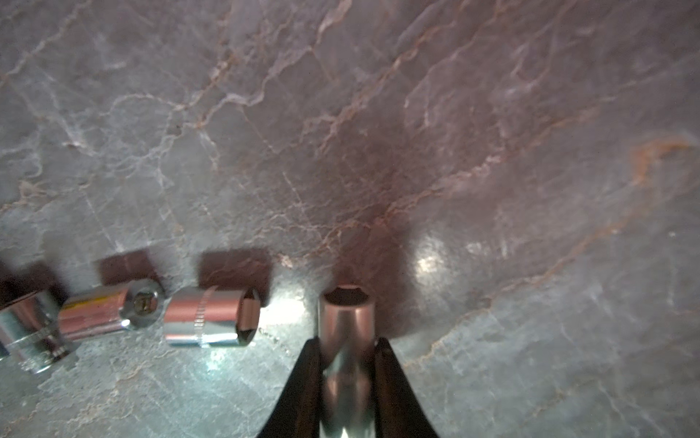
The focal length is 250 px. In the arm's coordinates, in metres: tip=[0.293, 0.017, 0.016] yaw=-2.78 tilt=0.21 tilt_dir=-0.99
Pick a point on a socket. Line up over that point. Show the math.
Socket: at (346, 314)
Where the gripper would land: (347, 356)
Offset right in the image ≈ 0.000 m
Offset up in the image ≈ 0.025 m
Image right, in the arm's axes = (cos(yaw), sin(yaw)) = (cos(-2.78), sin(-2.78)) = (-0.935, -0.354)
Image up, in the arm's axes = (-sin(yaw), cos(yaw)) = (0.354, -0.935)
Move = offset right * image right + offset up * image up = 0.000 * (-0.935, -0.354) + 0.025 * (0.354, -0.935) = (0.009, -0.023) m
New position = tip + move = (0.293, 0.017) + (0.009, -0.023) = (0.302, -0.006) m
Distance to move = sqrt(0.009^2 + (-0.023)^2) = 0.025 m
Lined up to begin with (within 0.02 m)? 0.025 >= 0.02, so no
